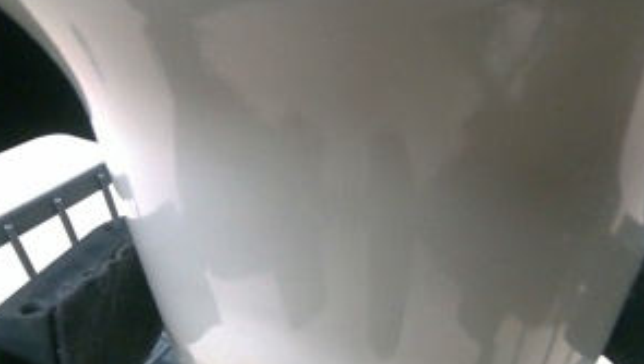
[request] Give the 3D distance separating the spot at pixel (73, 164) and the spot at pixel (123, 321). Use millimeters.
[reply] 409 mm.
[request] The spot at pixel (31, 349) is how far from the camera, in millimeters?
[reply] 62 mm.
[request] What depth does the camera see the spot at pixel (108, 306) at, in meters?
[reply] 0.072 m.
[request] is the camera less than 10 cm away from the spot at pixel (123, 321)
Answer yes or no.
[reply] Yes.
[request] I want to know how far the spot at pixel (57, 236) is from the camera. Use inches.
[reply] 13.1 in.
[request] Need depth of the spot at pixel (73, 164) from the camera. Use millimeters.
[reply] 434 mm.
